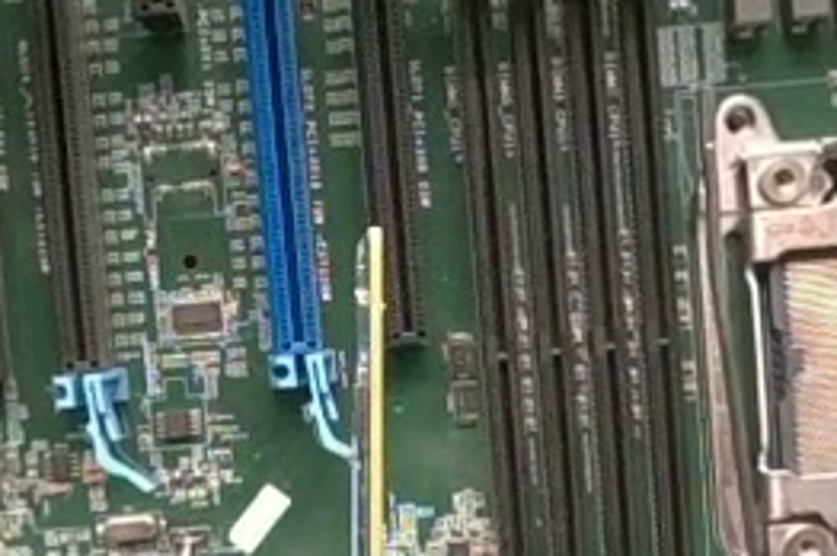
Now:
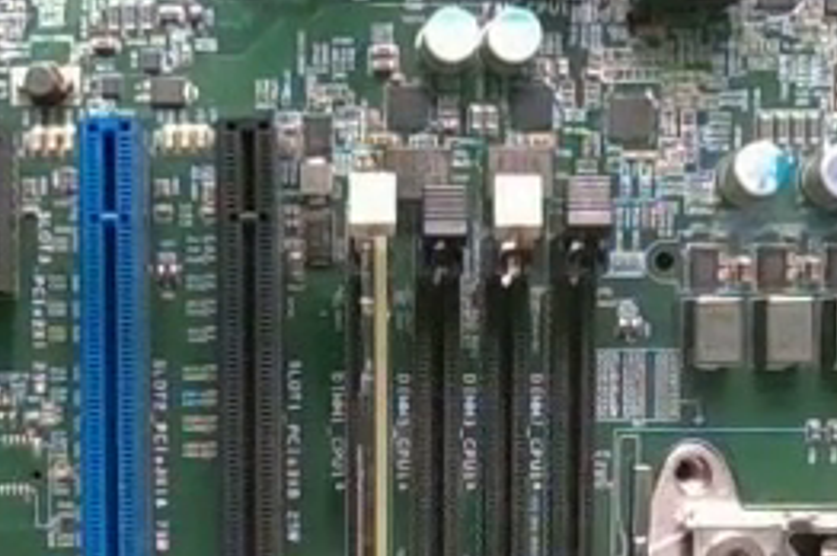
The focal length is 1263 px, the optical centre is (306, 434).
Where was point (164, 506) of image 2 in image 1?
[318, 188]
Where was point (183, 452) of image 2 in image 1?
[331, 142]
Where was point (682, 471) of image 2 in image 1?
[731, 120]
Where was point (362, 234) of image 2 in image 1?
out of view
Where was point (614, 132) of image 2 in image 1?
out of view
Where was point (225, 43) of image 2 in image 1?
out of view
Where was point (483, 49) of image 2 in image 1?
out of view
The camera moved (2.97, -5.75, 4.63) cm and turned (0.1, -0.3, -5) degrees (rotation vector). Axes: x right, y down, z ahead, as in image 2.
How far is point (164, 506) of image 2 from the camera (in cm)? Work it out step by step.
Same point in image 1: (318, 188)
Lens distortion: small
Without the rotation = (318, 188) rotated by (-0.1, 0.3, 5) degrees = (346, 193)
Parallax in y = 193 - 506 = -313 px
Pixels from centre = 193 - 434 = -241 px
Depth = (focal length * move down - pixels from centre * move ahead) / parallax = (1263 * (-5.75) - (-241) * 4.63) / (-313) = (-7262.25 - (-1115.83)) / (-313) = -6146.42 / (-313) = 19.6 cm
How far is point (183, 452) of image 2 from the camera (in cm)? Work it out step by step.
Same point in image 1: (331, 142)
Lens distortion: small
Without the rotation = (331, 142) rotated by (-0.1, 0.3, 5) degrees = (363, 148)
Parallax in y = 148 - 452 = -304 px
Pixels from centre = 148 - 434 = -286 px
Depth = (focal length * move down - pixels from centre * move ahead) / parallax = (1263 * (-5.75) - (-286) * 4.63) / (-304) = (-7262.25 - (-1324.18)) / (-304) = -5938.07 / (-304) = 19.5 cm
